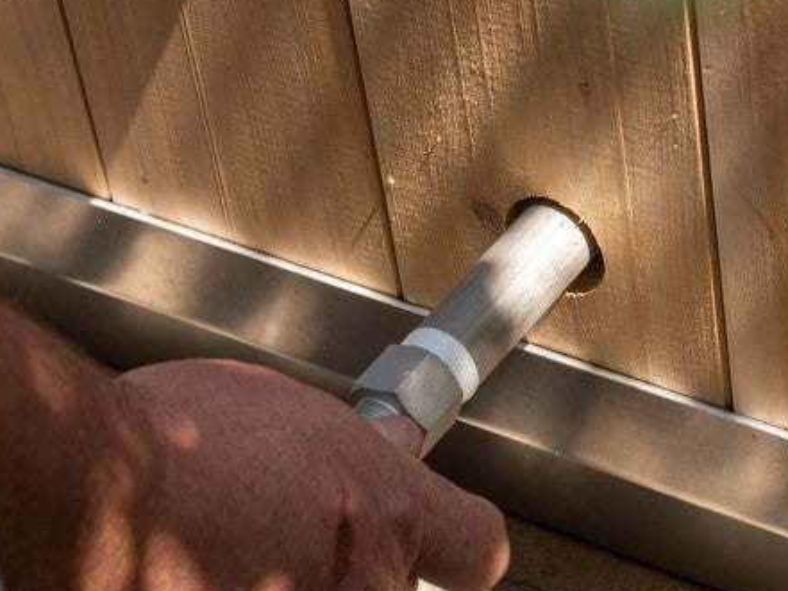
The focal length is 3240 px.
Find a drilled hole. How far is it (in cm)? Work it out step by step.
Pixel: (595, 252)
Edges: (531, 195), (599, 283)
Size in pixels = sqrt((599 - 531)^2 + (283 - 195)^2) = 111 px
True size ≈ 3.8 cm
Depth = focal length * true size / size in pixels = 3240 * 3.8 / 111 = 110.9 cm
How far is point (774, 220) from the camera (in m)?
1.028
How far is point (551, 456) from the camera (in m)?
1.171
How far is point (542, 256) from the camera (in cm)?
107.9
